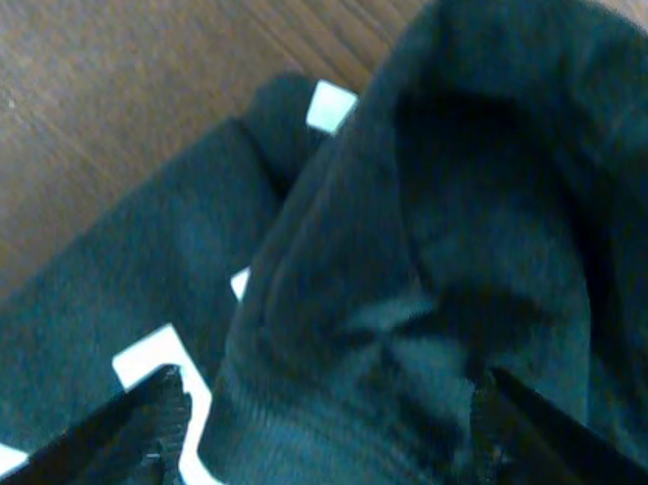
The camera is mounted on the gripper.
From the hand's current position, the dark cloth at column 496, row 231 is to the right.
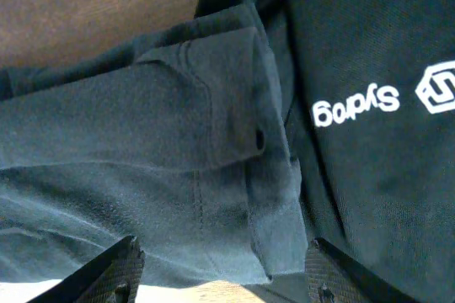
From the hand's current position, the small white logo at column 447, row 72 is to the right.
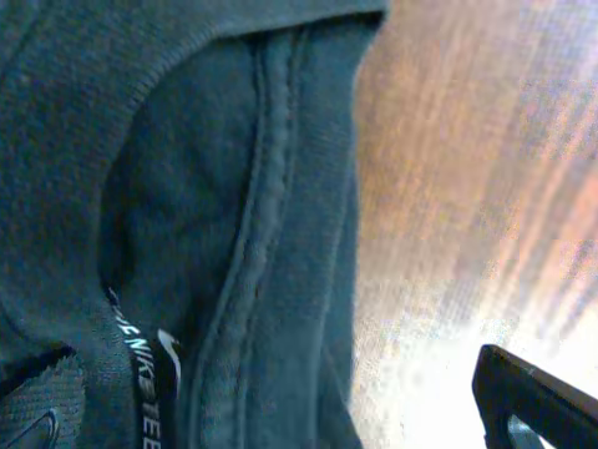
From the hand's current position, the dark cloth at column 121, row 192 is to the left.
